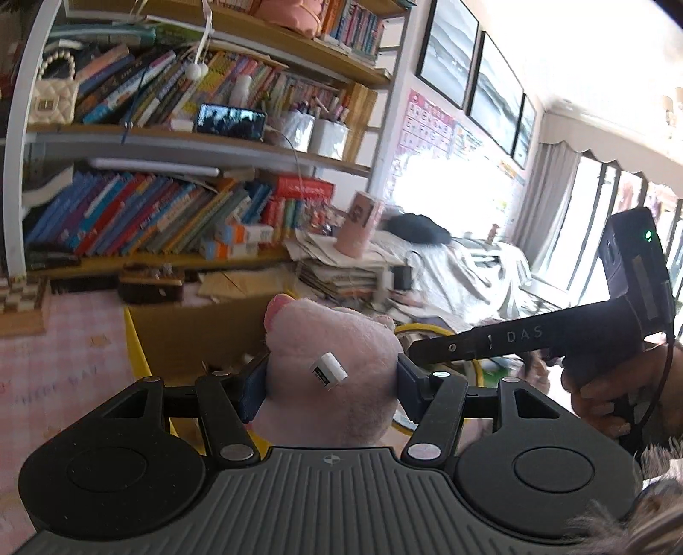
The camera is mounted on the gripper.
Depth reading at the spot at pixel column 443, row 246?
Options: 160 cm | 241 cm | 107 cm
160 cm
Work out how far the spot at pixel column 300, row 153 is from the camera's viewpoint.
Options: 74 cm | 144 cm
74 cm
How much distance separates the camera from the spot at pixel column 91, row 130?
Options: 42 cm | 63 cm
42 cm
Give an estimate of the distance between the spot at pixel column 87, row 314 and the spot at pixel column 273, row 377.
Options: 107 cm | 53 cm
53 cm
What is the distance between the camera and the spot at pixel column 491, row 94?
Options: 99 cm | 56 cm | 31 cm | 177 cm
177 cm
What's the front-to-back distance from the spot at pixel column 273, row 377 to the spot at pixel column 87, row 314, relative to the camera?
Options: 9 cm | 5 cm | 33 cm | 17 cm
33 cm
